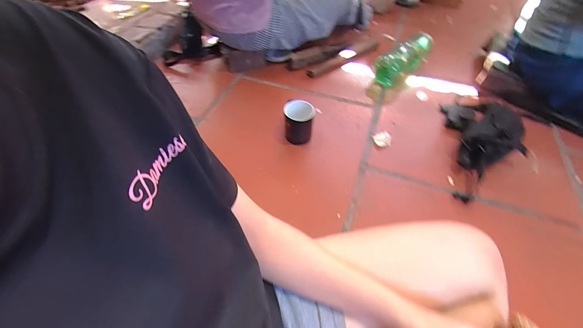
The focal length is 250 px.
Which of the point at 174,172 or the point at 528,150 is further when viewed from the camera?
the point at 528,150

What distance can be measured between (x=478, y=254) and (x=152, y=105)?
0.469m

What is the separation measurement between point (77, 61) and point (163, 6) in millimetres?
1350

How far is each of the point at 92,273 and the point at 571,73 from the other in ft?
4.085

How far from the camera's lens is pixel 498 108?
796 millimetres

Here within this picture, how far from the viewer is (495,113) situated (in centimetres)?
76.9

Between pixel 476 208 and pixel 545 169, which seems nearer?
pixel 476 208

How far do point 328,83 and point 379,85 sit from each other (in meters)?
0.197

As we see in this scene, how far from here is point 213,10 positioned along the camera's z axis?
33.16 inches

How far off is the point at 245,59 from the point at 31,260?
36.97 inches

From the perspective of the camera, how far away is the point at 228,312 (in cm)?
24.4

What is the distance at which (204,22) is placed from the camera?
0.914m

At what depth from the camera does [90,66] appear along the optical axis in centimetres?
17.6

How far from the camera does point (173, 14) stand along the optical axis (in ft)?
3.801

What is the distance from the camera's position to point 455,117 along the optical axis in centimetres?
79.2

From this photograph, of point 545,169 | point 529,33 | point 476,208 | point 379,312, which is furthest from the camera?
point 529,33

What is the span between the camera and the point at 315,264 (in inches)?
12.79

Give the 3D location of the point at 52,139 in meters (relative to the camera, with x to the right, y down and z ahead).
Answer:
(-0.142, -0.015, 0.150)

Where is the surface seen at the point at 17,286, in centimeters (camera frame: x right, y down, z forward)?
(-14.3, 6.3, 13.1)

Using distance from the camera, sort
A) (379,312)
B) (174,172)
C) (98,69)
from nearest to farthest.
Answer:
(98,69)
(174,172)
(379,312)

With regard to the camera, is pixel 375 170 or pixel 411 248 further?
pixel 375 170

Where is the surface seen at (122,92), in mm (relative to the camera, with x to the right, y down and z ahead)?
(-125, -53, 187)

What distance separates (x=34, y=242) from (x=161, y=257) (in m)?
0.072
